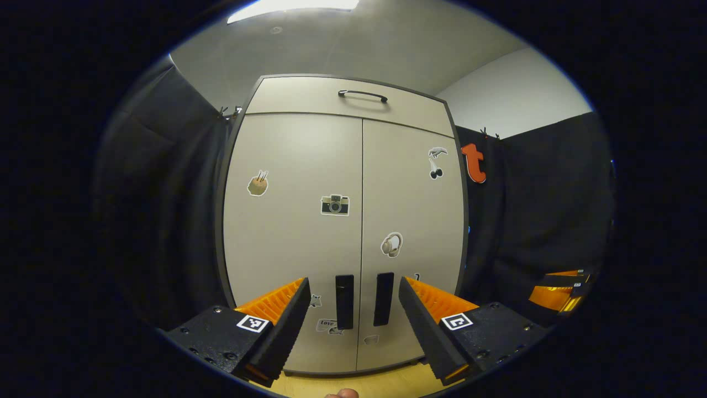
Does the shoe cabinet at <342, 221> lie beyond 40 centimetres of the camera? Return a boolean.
false
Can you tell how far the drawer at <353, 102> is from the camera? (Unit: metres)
0.344 metres
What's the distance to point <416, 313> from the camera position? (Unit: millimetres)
92 millimetres
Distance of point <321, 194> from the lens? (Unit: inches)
11.9 inches
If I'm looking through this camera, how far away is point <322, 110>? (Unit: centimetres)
32.8 centimetres
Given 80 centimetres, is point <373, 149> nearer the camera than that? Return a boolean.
true
